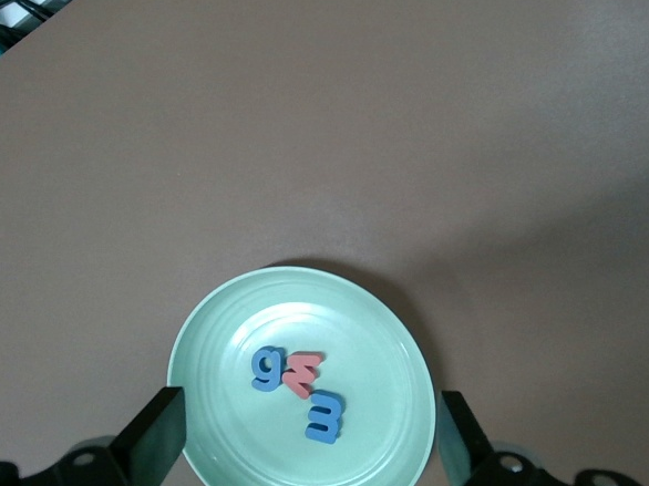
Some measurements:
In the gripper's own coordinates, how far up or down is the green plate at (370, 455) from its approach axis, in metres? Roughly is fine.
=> The gripper should go 0.10 metres down.
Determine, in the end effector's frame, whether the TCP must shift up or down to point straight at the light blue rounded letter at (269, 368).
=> Move down.
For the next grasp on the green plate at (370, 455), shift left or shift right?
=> Right, judging by the image.
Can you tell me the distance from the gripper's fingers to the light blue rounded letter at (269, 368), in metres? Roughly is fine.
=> It's 0.17 metres.
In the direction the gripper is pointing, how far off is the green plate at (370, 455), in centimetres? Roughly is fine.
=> That'd be 15 centimetres.
